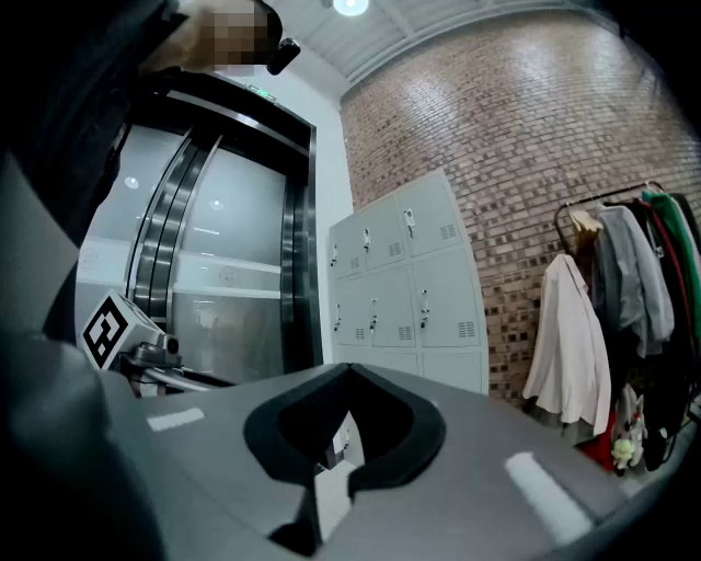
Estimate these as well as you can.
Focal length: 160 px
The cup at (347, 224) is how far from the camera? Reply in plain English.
I can't find the cup in this picture.
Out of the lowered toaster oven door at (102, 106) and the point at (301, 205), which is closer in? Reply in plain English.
The camera can't see the lowered toaster oven door from here.
depth of the lockers at (411, 286)
Reply in plain English.
From the viewpoint of this photo, the lockers at (411, 286) are 80.2 centimetres away.
